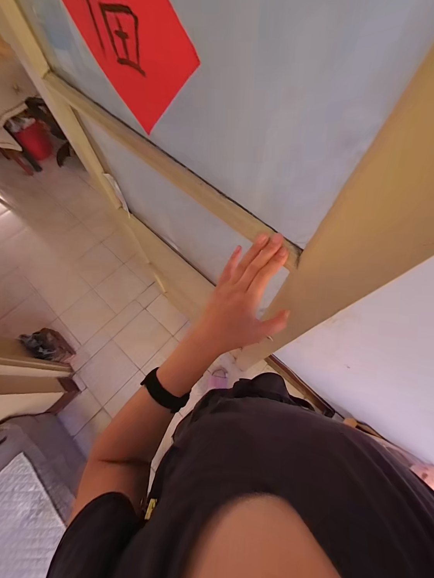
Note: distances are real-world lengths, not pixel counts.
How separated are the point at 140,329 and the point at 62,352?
0.460 metres

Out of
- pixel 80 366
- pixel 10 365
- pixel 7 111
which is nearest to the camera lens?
pixel 10 365

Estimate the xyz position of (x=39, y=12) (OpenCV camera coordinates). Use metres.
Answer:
(-0.313, -0.487, 0.403)

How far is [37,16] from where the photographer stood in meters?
0.404

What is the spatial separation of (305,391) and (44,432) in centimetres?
142.2

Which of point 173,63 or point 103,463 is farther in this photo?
point 103,463

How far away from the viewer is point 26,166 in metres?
1.890

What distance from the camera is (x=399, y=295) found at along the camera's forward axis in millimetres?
749

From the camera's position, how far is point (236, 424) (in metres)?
0.337

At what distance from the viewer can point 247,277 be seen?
12.29 inches

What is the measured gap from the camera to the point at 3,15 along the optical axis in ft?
1.284

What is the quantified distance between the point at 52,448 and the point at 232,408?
138.4cm

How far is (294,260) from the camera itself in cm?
30.5

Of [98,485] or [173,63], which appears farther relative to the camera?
[98,485]

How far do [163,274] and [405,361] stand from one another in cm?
123.7

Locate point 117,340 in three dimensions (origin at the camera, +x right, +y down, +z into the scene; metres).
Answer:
(-0.660, 0.343, 1.511)

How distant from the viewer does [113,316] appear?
1545 millimetres

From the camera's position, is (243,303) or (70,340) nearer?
(243,303)

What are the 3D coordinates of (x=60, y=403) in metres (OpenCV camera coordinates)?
(-0.878, 0.643, 1.288)

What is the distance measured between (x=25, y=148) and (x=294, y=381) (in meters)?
2.638

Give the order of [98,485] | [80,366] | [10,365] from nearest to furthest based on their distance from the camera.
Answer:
[98,485] → [10,365] → [80,366]

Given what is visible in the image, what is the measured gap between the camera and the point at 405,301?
0.731 meters

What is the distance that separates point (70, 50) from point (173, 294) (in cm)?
117.2
